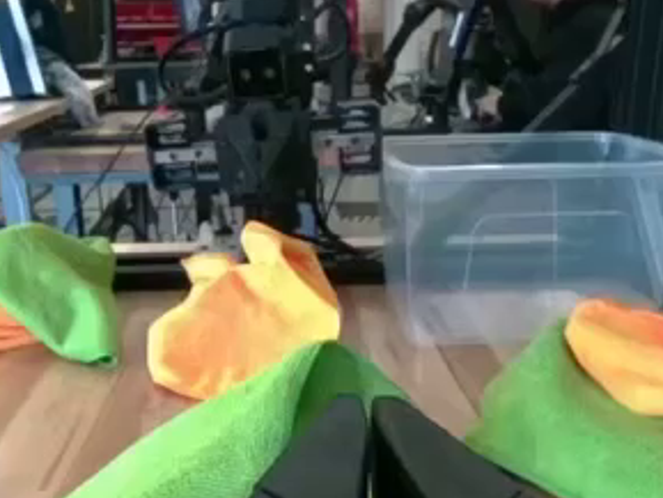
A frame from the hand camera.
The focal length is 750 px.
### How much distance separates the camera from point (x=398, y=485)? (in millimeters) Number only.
81

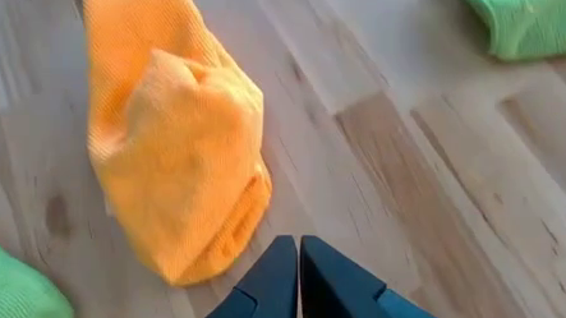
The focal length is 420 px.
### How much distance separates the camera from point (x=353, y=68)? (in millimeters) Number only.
289

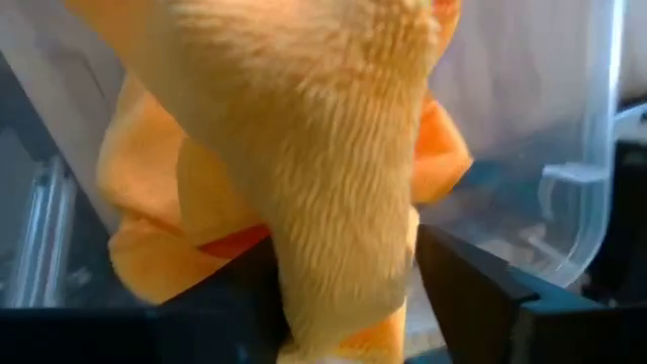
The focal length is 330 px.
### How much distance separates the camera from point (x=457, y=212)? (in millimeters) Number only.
278

